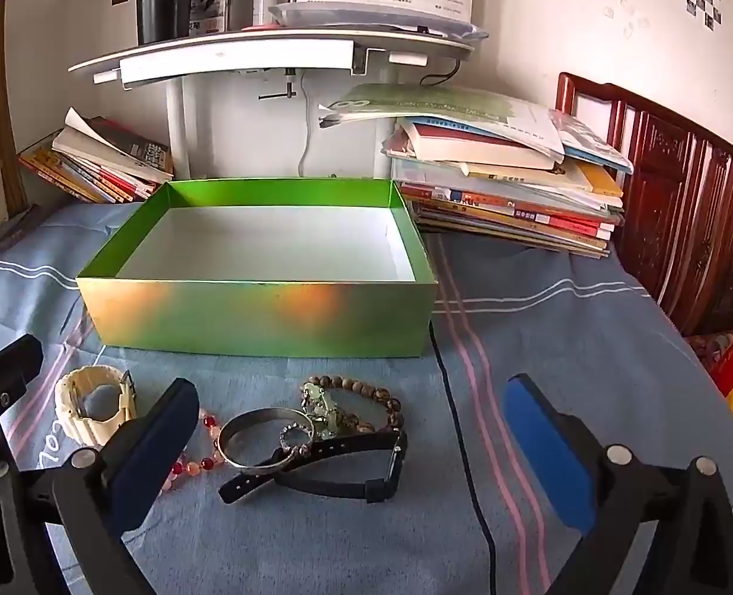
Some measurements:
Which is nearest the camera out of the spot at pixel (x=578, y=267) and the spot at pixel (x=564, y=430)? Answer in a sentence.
Of the spot at pixel (x=578, y=267) and the spot at pixel (x=564, y=430), nearest the camera position is the spot at pixel (x=564, y=430).
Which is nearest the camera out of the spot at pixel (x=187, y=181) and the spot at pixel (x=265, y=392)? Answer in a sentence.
Of the spot at pixel (x=187, y=181) and the spot at pixel (x=265, y=392), nearest the camera position is the spot at pixel (x=265, y=392).
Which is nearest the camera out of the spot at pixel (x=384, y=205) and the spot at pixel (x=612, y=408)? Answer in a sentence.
Of the spot at pixel (x=384, y=205) and the spot at pixel (x=612, y=408), nearest the camera position is the spot at pixel (x=612, y=408).
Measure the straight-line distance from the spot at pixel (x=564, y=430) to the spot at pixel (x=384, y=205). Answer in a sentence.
Going straight from the spot at pixel (x=564, y=430) to the spot at pixel (x=384, y=205) covers 372 millimetres.
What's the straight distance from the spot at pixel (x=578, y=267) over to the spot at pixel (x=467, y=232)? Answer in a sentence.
From the spot at pixel (x=578, y=267) to the spot at pixel (x=467, y=232) it is 156 millimetres.
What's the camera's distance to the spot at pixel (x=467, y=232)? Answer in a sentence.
From where the picture was taken, the spot at pixel (x=467, y=232) is about 438 millimetres away.
